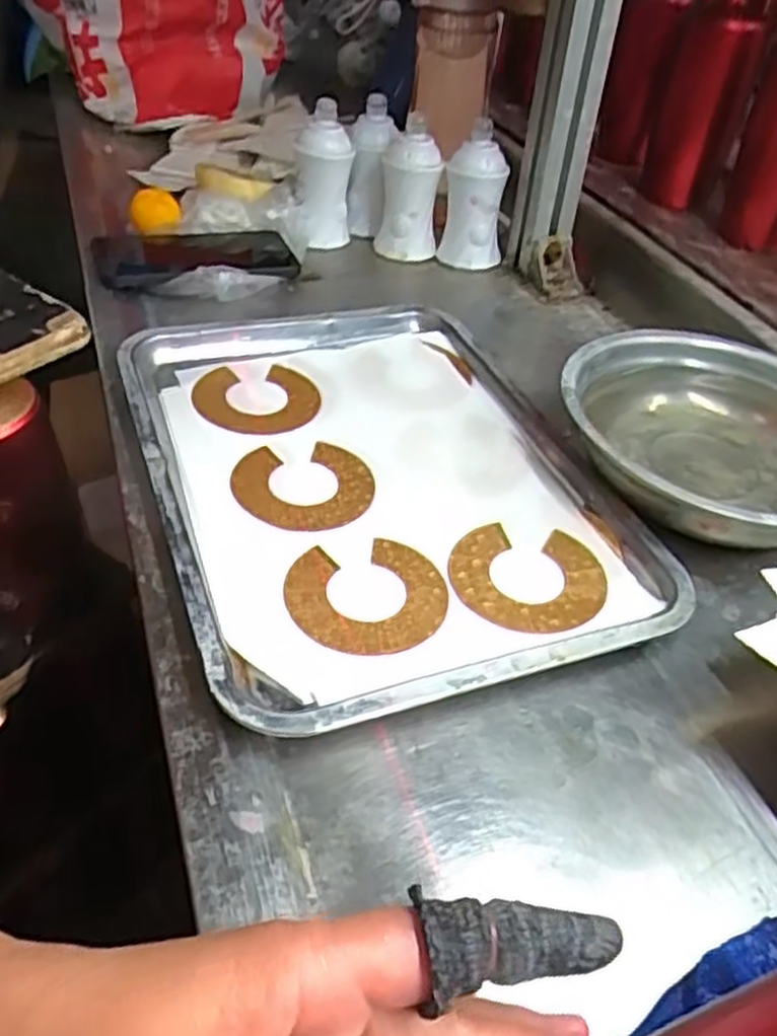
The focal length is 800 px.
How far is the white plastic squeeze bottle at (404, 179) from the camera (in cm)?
73.3
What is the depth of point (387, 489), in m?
0.469
